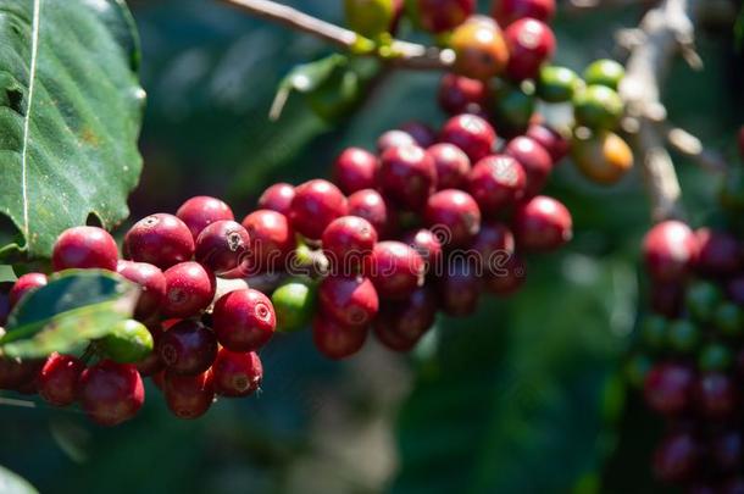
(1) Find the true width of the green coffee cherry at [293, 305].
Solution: 1.0cm, roughly.
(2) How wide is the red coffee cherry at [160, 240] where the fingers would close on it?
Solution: Something like 1.4cm.
